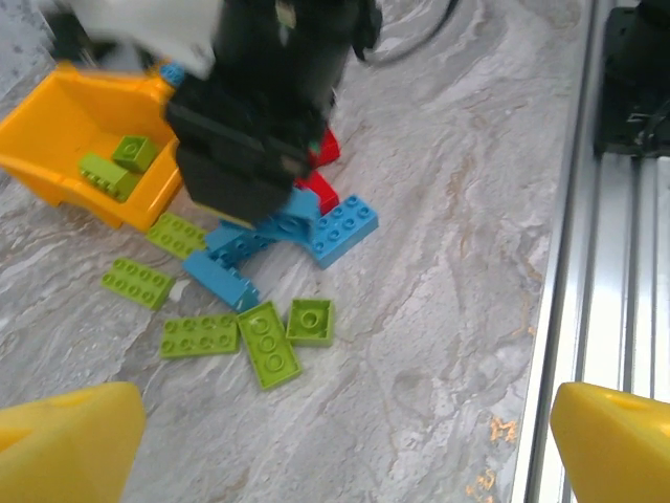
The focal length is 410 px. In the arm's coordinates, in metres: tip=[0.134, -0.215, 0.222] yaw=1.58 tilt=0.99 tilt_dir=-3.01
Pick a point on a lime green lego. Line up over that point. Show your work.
Lime green lego: at (275, 362)
Going straight down, the gripper lands at: (401, 464)
Offset right in the picture ≈ -0.088 m
Offset up in the picture ≈ 0.069 m
Picture right, in the arm's axes = (cos(yaw), sin(yaw)) = (cos(1.58), sin(1.58)) = (-0.009, 1.000)
Picture up, in the arm's axes = (-sin(yaw), cos(yaw)) = (-1.000, -0.009)
Move = offset right * picture right + offset up * picture up = -0.088 * (-0.009, 1.000) + 0.069 * (-1.000, -0.009) = (-0.068, -0.089) m
New position = tip + move = (0.134, -0.215) + (-0.068, -0.089) = (0.066, -0.304) m
Length of the move = sqrt((-0.068)^2 + (-0.089)^2) = 0.112 m
Lined up before moving (within 0.02 m)? 0.112 >= 0.02, so no
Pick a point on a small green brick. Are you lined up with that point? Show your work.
Small green brick: at (108, 177)
Going straight down, the gripper lands at: (401, 464)
Offset right in the picture ≈ -0.265 m
Offset up in the picture ≈ 0.246 m
Picture right, in the arm's axes = (cos(yaw), sin(yaw)) = (cos(1.58), sin(1.58)) = (-0.009, 1.000)
Picture up, in the arm's axes = (-sin(yaw), cos(yaw)) = (-1.000, -0.009)
Move = offset right * picture right + offset up * picture up = -0.265 * (-0.009, 1.000) + 0.246 * (-1.000, -0.009) = (-0.244, -0.267) m
New position = tip + move = (0.134, -0.215) + (-0.244, -0.267) = (-0.110, -0.482) m
Length of the move = sqrt((-0.244)^2 + (-0.267)^2) = 0.362 m
Lined up (within 0.02 m)? 0.362 >= 0.02, so no
